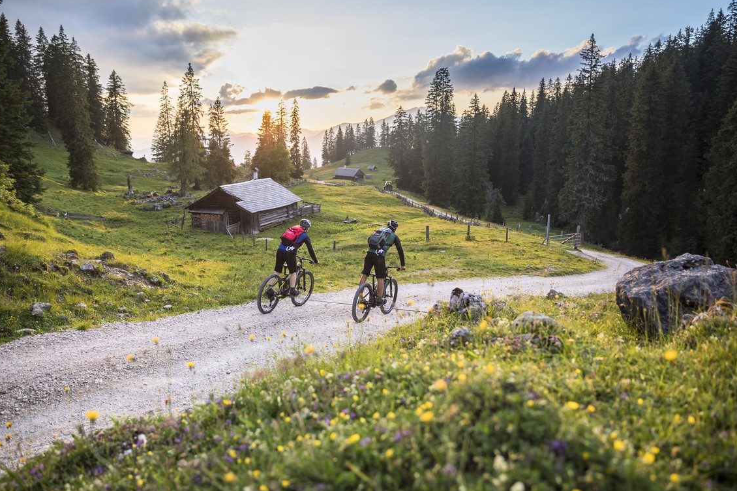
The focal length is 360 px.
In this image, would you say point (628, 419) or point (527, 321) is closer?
point (628, 419)

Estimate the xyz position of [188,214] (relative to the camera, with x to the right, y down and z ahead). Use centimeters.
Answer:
(-1896, -331, 3843)

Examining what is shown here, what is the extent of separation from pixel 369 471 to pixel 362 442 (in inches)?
8.0

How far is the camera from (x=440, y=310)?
9.03m

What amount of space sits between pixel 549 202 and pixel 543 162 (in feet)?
41.0

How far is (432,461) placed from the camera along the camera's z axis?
2796 mm

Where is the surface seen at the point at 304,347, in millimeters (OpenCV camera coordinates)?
(-931, 1497, 5351)

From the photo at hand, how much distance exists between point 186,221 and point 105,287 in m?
26.1

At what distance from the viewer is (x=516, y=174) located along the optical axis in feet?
242

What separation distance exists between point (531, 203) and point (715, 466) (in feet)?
226

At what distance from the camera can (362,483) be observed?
2704 mm

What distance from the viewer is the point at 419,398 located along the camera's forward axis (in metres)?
3.75

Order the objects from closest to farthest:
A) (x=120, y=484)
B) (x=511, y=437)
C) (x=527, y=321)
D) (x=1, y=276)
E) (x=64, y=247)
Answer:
(x=511, y=437)
(x=120, y=484)
(x=527, y=321)
(x=1, y=276)
(x=64, y=247)

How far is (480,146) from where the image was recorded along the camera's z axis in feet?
199

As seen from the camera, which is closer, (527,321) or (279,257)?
(527,321)

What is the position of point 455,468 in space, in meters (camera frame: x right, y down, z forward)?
(0.62, 1.59, 2.60)

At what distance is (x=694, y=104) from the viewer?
43869mm

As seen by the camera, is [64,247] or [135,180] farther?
[135,180]

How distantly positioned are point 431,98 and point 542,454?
70.3 m

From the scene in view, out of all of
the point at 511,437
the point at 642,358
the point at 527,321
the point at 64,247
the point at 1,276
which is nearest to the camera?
the point at 511,437

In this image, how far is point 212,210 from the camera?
34332mm

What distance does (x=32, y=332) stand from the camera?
8.92 meters

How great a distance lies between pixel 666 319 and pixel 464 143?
60.1 meters
